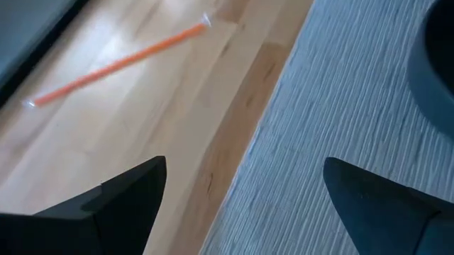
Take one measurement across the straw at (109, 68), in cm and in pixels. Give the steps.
True span ≈ 27.7 cm
Endpoints: (33, 106), (209, 21)
Apparent span = √((209 − 33)² + (106 − 21)²) = 195 px
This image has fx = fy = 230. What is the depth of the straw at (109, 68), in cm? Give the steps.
Distance = focal length × true span ÷ apparent span = 230 × 27.7 ÷ 195 = 32.7 cm
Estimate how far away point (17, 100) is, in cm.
33.3
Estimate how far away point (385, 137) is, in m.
0.21
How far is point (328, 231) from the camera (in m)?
0.20
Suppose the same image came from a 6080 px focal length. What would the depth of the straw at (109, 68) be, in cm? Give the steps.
Distance = focal length × true span ÷ apparent span = 6080 × 27.7 ÷ 195 = 863.7 cm
